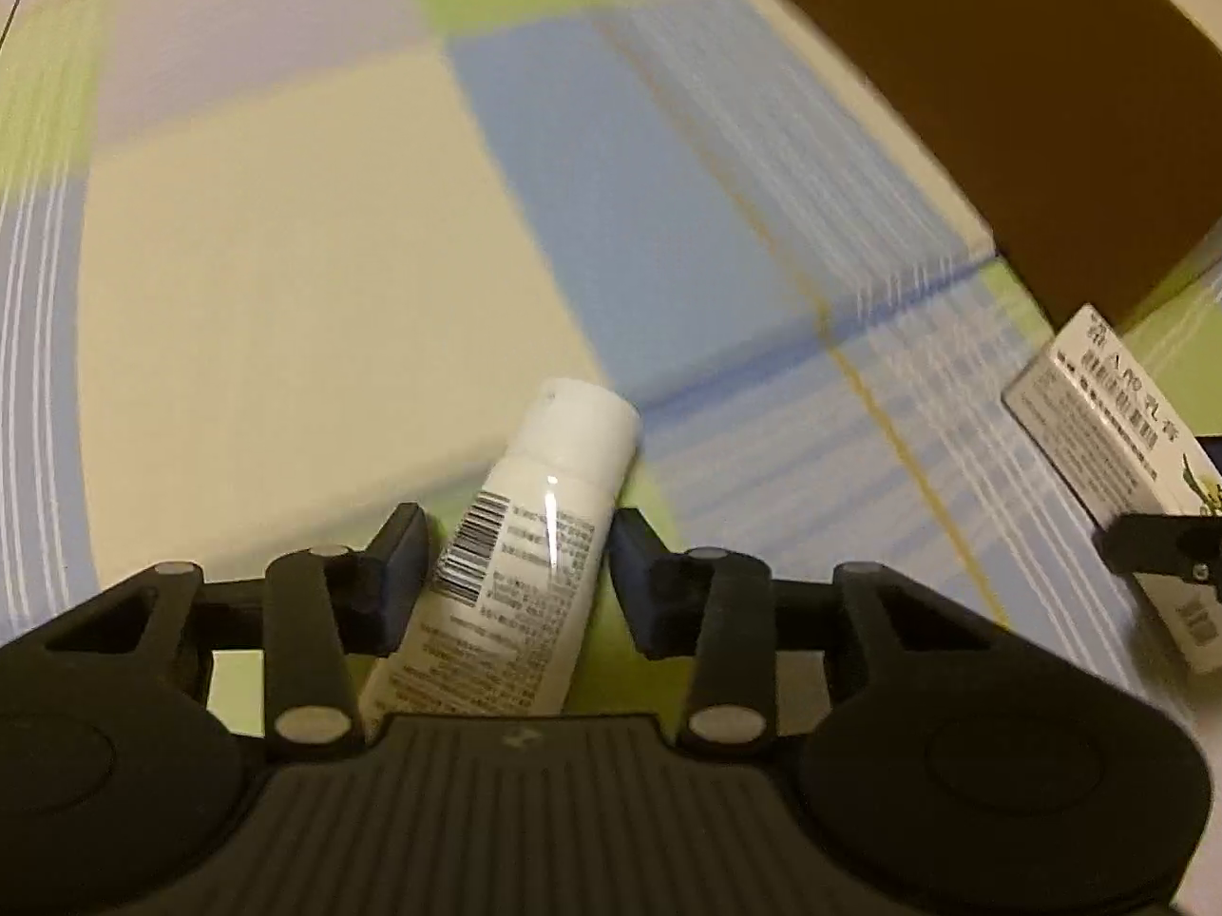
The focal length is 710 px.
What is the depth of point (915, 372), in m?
0.196
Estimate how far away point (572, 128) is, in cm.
24.2
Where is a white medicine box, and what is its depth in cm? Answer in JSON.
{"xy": [1109, 422], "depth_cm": 15.8}
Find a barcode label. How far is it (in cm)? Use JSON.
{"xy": [472, 549], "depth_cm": 14.3}
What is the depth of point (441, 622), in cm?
13.6
